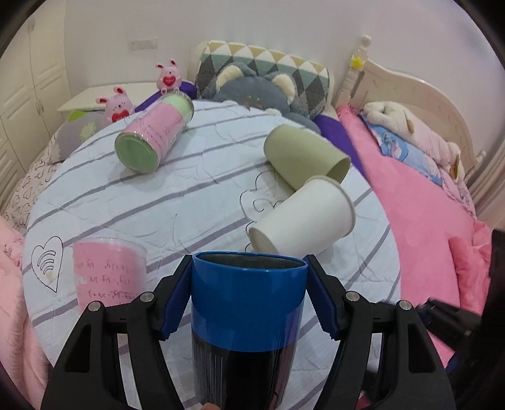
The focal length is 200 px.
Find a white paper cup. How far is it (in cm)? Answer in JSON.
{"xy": [318, 215], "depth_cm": 15.8}
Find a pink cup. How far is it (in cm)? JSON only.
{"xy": [109, 268], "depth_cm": 10.1}
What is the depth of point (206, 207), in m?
0.215
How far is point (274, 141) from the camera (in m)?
0.245
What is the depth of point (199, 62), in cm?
76.9
